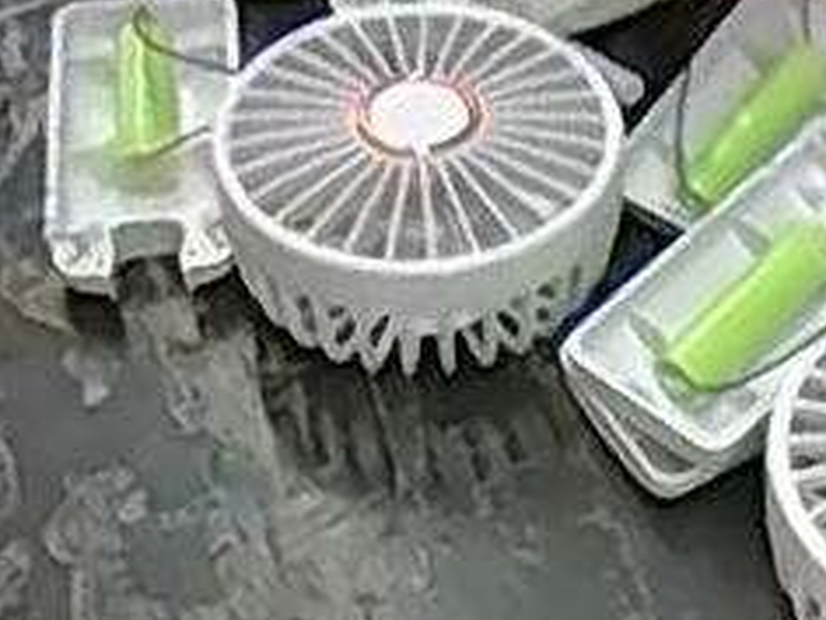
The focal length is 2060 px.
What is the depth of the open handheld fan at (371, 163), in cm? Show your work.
Endpoints: (48, 185), (622, 192)
Actual span: about 12.8 cm
Span in pixels = sqrt((622 - 48)^2 + (192 - 185)^2) = 574 px
Distance from the camera = focal length * actual span / span in pixels = 2060 * 12.8 / 574 = 45.9 cm
